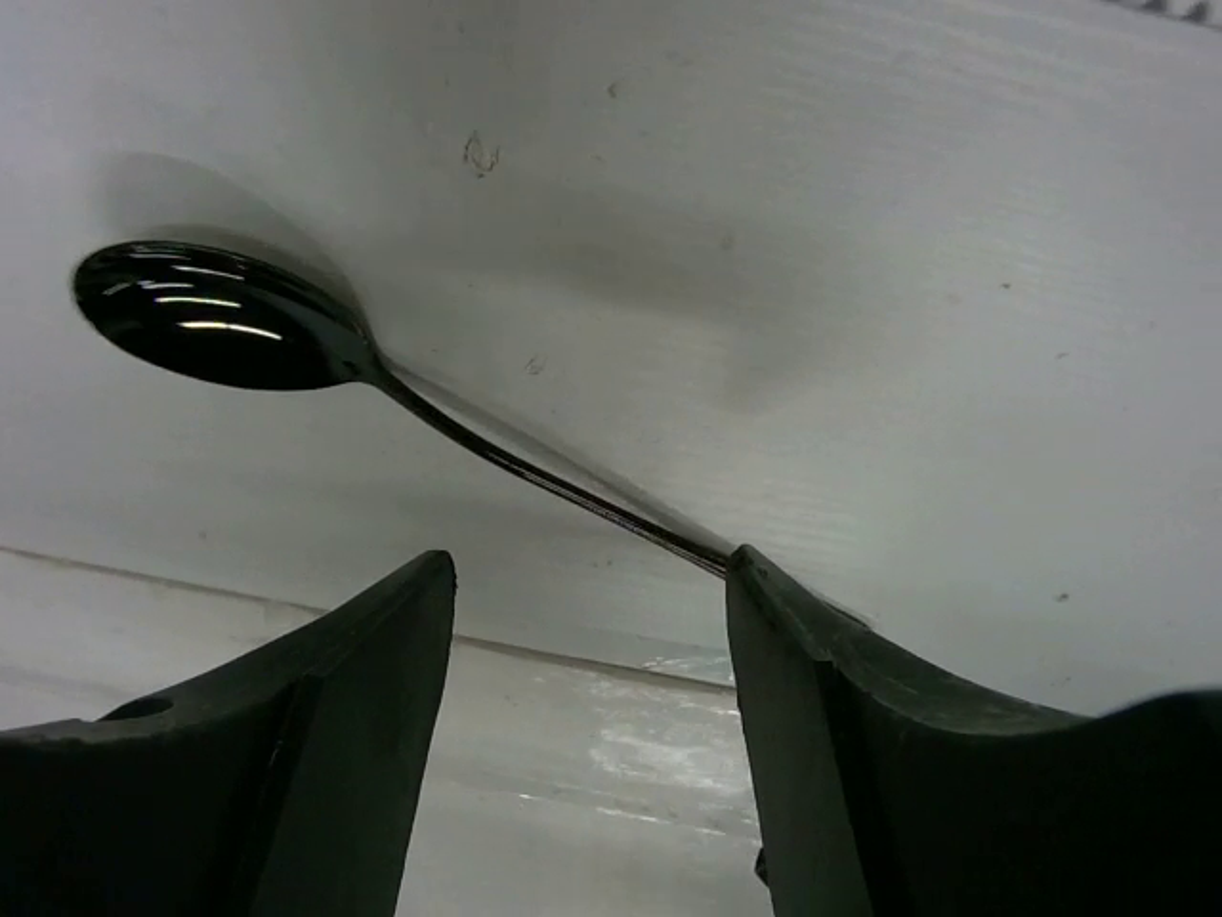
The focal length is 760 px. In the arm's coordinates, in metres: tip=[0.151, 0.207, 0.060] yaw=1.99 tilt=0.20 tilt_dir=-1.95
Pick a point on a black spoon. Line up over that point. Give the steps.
Black spoon: pixel (218, 316)
Spot straight below the gripper: (614, 440)
Gap right in the image: about -0.075 m
Gap up in the image: about 0.039 m
Image right, in the arm's axes = (cos(yaw), sin(yaw)) = (cos(1.99), sin(1.99)) = (-0.407, 0.913)
Image up, in the arm's axes = (-sin(yaw), cos(yaw)) = (-0.913, -0.407)
Move = gap right * image right + gap up * image up = -0.075 * (-0.407, 0.913) + 0.039 * (-0.913, -0.407) = (-0.005, -0.084) m
Goal = tip + move = (0.151, 0.207) + (-0.005, -0.084) = (0.146, 0.123) m
Distance to move = sqrt((-0.005)^2 + (-0.084)^2) = 0.084 m
Lined up to begin with (within 0.02 m)? 0.084 >= 0.02, so no
